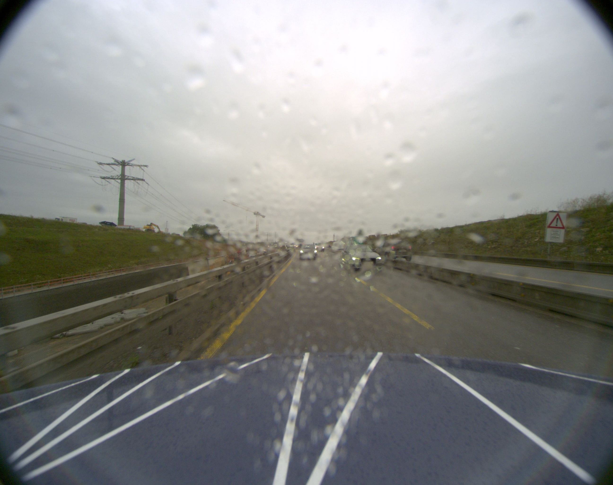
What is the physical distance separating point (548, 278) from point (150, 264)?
241 feet

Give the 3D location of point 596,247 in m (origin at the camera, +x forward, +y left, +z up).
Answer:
(14.99, -20.13, -0.21)

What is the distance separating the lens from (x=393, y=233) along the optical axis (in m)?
56.6

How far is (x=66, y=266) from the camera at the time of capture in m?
40.5

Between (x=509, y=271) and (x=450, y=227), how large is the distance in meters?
28.7

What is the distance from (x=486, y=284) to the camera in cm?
603

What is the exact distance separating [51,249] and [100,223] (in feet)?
105

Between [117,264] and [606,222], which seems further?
[117,264]

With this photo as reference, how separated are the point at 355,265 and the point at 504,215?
2769 centimetres

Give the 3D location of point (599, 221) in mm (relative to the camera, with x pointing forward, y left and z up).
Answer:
(17024, -23064, 1849)

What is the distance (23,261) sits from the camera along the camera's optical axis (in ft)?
118

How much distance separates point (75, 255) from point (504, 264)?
223ft

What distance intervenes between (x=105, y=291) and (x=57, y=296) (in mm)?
7982

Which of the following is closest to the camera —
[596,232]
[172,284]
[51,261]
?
[596,232]

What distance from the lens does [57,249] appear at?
42812mm

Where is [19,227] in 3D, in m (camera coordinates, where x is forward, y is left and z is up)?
(42.14, 56.31, 3.35)

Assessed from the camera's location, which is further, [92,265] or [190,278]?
[190,278]

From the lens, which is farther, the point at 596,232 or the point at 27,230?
the point at 27,230

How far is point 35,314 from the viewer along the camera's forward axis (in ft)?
102

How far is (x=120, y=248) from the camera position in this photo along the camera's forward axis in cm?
5668

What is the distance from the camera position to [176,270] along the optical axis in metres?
65.5

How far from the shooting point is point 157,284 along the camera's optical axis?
5638cm

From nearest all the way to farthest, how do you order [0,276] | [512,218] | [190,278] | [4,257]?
1. [512,218]
2. [0,276]
3. [4,257]
4. [190,278]
